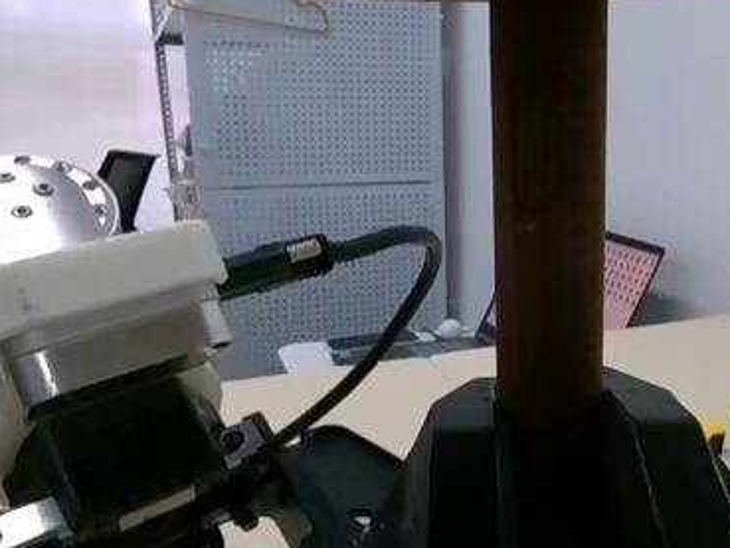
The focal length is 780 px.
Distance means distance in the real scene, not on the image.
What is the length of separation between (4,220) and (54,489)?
0.099 metres

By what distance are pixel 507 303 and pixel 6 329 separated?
12.2 centimetres

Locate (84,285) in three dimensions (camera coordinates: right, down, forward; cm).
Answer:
(-5.8, 0.3, 17.0)

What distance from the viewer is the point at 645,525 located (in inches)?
2.45

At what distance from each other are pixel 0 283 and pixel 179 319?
36mm

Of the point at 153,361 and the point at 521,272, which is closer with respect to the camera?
the point at 521,272

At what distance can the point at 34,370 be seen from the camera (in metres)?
0.174

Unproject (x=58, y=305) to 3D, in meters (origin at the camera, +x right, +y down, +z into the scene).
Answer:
(-0.062, 0.007, 0.168)

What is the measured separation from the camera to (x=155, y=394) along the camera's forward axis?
0.199 m

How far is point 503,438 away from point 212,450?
5.34 inches

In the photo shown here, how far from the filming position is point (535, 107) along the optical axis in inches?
3.12

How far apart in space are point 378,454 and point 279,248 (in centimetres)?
34.3

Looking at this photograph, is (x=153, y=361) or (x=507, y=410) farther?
(x=153, y=361)

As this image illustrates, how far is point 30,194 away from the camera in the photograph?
26.0 centimetres

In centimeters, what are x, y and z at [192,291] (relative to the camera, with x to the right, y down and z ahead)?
(-3.8, 0.4, 17.9)

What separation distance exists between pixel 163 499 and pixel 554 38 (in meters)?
0.151

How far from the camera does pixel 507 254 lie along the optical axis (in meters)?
0.083

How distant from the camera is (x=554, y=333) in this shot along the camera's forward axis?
0.080 m

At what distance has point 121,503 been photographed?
0.185 m

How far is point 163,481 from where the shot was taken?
0.626 feet
